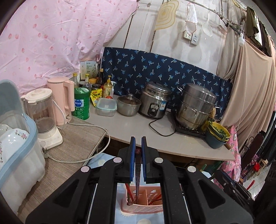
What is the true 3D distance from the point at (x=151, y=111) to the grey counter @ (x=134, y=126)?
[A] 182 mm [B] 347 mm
[A]

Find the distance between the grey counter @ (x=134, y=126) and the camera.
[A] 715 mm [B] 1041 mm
[A]

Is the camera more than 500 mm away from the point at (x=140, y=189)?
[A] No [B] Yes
[A]

